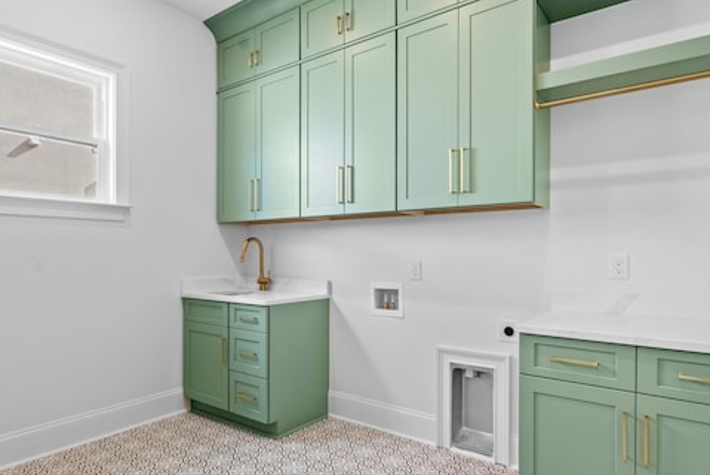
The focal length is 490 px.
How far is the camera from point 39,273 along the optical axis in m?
2.77

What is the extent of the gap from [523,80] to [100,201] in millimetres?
2567

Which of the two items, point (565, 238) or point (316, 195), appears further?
point (316, 195)

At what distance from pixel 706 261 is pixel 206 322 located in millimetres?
2849

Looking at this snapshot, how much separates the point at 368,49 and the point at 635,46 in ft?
4.52

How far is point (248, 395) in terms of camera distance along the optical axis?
3.08 metres

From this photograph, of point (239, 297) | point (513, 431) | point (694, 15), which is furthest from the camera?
point (239, 297)

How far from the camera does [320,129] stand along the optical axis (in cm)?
316

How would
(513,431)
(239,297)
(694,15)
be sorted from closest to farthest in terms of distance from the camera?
(694,15) → (513,431) → (239,297)

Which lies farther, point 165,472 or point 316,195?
point 316,195

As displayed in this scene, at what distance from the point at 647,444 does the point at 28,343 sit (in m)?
3.02

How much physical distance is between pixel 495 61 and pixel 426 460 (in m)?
2.13

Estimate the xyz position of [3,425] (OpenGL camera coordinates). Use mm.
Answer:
(-1889, -1008, -2620)

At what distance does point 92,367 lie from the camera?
301 cm

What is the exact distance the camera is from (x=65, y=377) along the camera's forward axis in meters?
2.88

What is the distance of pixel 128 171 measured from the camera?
10.5ft

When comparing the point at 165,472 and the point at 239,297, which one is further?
the point at 239,297

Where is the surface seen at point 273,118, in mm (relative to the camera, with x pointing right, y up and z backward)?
(-566, 825, -3415)

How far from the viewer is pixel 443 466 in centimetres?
265

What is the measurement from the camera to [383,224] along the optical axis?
3.21 meters

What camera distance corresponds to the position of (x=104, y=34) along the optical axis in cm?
309

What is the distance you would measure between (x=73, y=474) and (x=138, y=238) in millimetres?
1421

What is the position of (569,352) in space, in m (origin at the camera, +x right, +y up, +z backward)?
(0.84, -0.45, -1.94)
